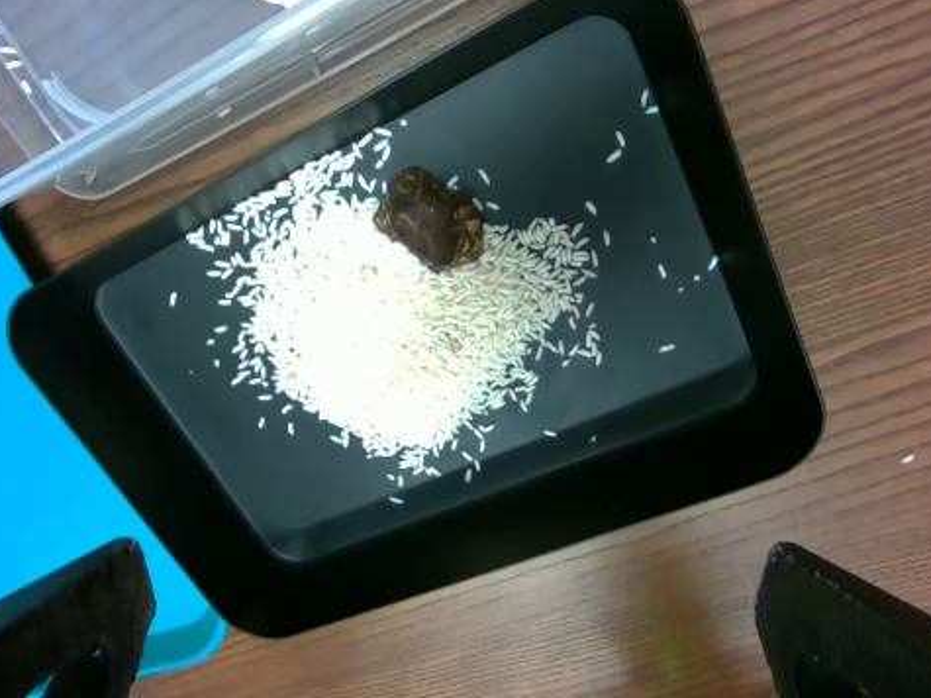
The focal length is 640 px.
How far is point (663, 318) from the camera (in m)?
0.259
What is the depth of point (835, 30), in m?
0.216
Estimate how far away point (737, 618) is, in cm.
31.7
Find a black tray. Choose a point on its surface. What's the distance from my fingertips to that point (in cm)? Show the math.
Where the fingertips would meet: at (449, 576), depth ~ 9.5 cm
Black tray: at (281, 528), depth ~ 32.1 cm
Ahead = object depth - fingertip depth = 32.1 - 9.5 = 22.6 cm
Right of the fingertips ~ -8.6 cm
Down from the fingertips ~ 5.9 cm
Total distance = sqrt(ahead**2 + right**2 + down**2) = sqrt(22.6**2 + (-8.6)**2 + 5.9**2) = 24.9 cm
